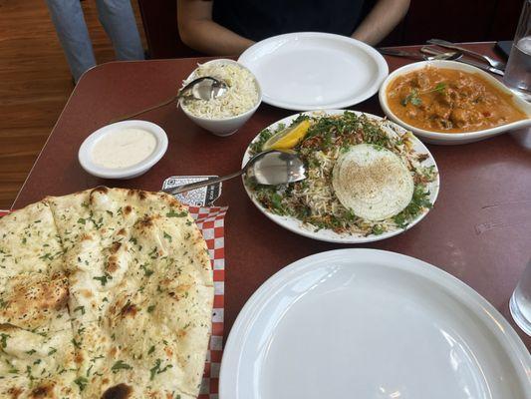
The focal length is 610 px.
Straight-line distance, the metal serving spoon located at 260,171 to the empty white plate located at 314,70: 32 cm.
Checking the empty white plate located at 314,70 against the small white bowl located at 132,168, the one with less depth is the small white bowl.
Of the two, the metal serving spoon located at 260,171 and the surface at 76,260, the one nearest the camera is the surface at 76,260.
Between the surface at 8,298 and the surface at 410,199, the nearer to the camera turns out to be the surface at 8,298.
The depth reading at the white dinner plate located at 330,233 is 75 cm.
